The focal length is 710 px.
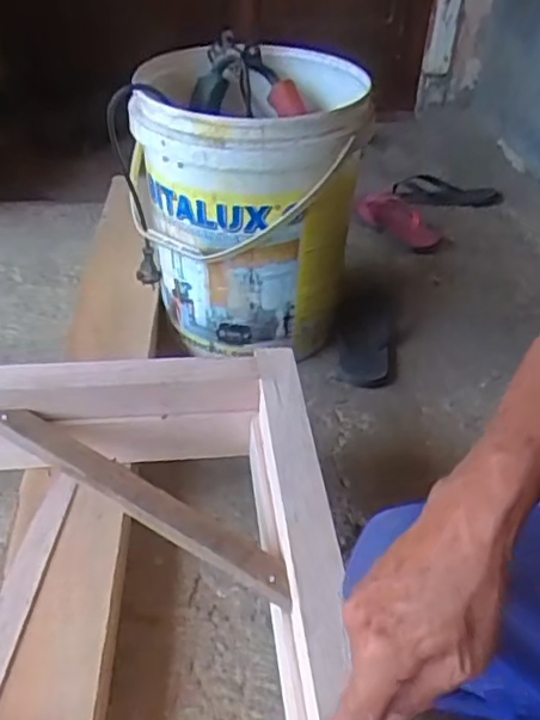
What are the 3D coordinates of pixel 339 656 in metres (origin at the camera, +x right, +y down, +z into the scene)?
(0.053, 0.222, 0.520)

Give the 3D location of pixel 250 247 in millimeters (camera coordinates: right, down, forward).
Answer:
(-25, -139, 907)

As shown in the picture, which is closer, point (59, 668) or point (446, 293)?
point (59, 668)

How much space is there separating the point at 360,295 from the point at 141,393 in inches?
23.16

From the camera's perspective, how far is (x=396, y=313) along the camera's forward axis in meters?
1.202

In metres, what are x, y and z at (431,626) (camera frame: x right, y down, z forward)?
(0.082, 0.134, 0.351)

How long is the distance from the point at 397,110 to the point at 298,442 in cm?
148.4

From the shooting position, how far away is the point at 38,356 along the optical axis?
109.7 cm

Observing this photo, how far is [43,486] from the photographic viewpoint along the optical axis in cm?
77.0

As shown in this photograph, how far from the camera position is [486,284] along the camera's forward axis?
4.147 ft

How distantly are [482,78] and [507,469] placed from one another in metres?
1.758

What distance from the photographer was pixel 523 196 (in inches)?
59.86

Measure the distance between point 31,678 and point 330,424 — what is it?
0.502 metres

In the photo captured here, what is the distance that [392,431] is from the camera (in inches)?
36.88

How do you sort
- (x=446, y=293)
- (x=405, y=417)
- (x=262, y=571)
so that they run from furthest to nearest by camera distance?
(x=446, y=293), (x=405, y=417), (x=262, y=571)

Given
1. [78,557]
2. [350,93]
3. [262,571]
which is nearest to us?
[262,571]

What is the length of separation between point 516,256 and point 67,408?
91.5 centimetres

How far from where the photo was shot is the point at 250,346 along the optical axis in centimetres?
101.8

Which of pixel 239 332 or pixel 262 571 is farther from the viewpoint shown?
pixel 239 332

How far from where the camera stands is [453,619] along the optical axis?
350 millimetres

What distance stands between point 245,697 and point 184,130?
2.014ft

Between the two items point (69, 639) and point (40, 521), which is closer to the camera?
point (69, 639)

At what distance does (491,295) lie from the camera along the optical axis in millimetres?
1238
